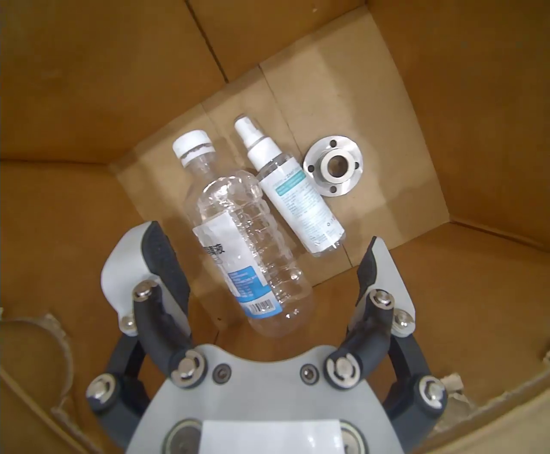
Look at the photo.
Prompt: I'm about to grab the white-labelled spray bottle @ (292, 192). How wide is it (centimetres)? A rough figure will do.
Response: 4 centimetres.

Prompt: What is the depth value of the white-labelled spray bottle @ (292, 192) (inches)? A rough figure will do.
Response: 7 inches.

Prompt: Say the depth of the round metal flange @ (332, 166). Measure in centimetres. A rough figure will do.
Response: 20 centimetres.

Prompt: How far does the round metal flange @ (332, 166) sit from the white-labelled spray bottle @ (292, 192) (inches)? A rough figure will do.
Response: 2 inches.

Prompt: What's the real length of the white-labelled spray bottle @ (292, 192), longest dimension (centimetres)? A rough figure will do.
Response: 15 centimetres.

